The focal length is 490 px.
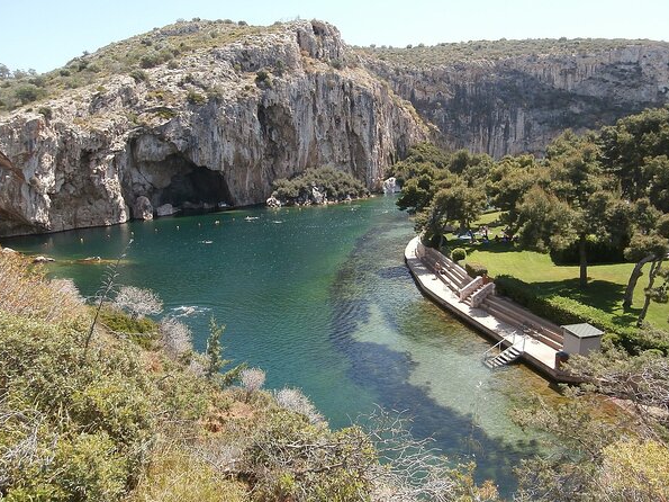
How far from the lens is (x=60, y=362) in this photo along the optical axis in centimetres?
891

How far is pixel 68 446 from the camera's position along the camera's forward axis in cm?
676

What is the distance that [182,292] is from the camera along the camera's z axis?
31.7 metres

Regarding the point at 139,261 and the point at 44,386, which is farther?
the point at 139,261

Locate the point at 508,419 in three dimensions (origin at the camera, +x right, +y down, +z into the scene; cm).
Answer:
(581, 560, 1614)

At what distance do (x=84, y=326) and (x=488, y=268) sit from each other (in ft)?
79.1

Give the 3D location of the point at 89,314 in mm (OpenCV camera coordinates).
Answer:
(-8499, 2204, 17011)

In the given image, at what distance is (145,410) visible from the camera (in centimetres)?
842

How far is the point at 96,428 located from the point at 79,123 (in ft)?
194

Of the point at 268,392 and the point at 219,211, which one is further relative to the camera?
the point at 219,211

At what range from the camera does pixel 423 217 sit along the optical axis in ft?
127

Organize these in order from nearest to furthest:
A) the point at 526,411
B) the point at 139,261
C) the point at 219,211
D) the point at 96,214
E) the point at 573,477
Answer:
the point at 573,477 → the point at 526,411 → the point at 139,261 → the point at 96,214 → the point at 219,211

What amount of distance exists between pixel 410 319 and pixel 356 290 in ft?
19.3

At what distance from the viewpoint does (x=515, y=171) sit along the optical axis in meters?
39.6

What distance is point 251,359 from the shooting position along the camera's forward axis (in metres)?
21.3

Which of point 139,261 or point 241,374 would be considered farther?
point 139,261

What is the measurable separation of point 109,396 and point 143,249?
40.7 meters

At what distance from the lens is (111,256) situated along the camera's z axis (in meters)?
43.2

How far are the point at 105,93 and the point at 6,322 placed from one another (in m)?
62.1

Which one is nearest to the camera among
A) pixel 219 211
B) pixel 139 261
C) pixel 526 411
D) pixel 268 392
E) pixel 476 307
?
pixel 526 411

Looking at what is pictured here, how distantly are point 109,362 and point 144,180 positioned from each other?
63.4 metres

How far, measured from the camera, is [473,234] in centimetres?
4043

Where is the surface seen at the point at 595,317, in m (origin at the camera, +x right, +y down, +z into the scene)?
(10.76, 2.76, 19.93)
